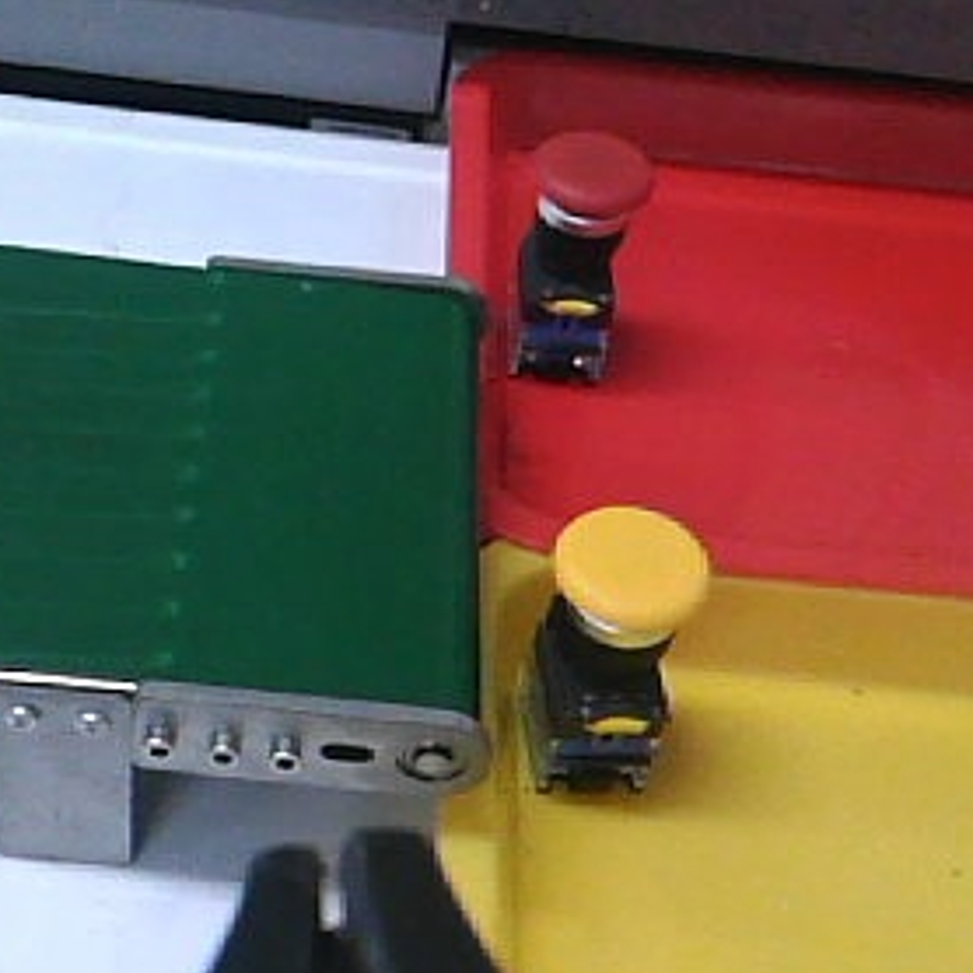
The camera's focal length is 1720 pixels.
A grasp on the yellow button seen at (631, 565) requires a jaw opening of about 4 centimeters.
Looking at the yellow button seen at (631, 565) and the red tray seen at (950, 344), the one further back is the red tray.
